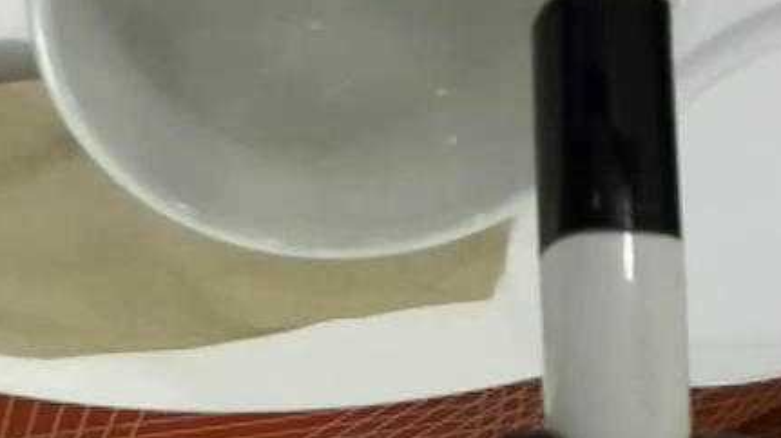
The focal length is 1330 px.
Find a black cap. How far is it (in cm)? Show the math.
Position in the image: (598, 35)
Edge pixels: (535, 118), (675, 112)
Apparent size = sqrt((675 - 535)^2 + (118 - 112)^2) = 140 px
Real size ≈ 1.8 cm
Depth = focal length * real size / apparent size = 1330 * 1.8 / 140 = 17.1 cm
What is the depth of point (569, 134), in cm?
17.1
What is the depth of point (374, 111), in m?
0.303
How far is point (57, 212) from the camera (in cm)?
36.5
